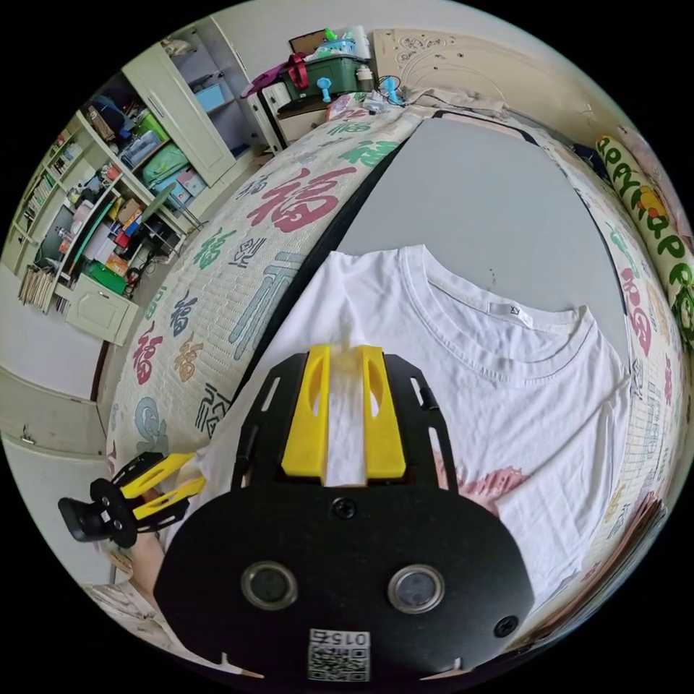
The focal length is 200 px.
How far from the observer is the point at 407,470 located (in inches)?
2.36

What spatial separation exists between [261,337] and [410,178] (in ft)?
1.187

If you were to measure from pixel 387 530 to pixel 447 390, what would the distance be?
5.92 inches

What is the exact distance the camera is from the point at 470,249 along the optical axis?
0.200m

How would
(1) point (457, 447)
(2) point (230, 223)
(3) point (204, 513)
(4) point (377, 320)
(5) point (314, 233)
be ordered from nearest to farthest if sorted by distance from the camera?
(3) point (204, 513) < (1) point (457, 447) < (4) point (377, 320) < (5) point (314, 233) < (2) point (230, 223)

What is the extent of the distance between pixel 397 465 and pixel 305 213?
1.395 feet

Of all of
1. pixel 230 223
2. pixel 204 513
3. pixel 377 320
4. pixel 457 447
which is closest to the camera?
pixel 204 513

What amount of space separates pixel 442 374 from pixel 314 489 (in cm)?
15.7

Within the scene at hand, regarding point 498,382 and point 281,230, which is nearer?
point 498,382

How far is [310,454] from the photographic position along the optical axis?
6.4cm

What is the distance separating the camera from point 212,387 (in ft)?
0.879

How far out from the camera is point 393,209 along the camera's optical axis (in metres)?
0.243

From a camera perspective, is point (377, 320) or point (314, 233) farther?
point (314, 233)

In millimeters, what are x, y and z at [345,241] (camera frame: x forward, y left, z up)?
(241, -2, 145)

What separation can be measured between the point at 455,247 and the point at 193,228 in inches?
91.99

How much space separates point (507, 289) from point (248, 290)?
1.186 ft

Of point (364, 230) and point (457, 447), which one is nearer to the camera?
point (457, 447)

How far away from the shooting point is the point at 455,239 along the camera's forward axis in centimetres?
20.7

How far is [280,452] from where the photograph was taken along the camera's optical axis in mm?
64

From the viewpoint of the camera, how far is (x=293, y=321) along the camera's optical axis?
0.220 m

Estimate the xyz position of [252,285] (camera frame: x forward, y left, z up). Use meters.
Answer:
(0.304, 0.149, 0.110)

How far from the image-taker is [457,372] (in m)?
0.168

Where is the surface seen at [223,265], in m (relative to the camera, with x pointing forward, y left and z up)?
(0.346, 0.240, 0.175)
